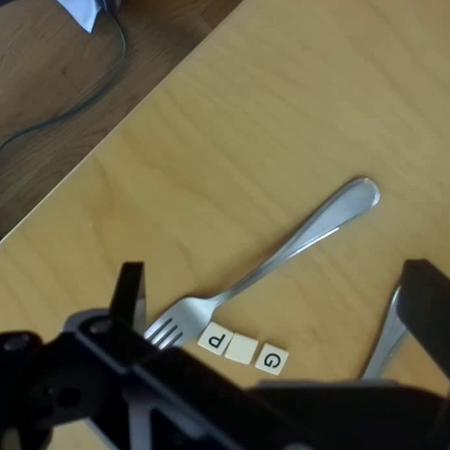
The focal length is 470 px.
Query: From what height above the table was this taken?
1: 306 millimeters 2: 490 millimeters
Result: 1
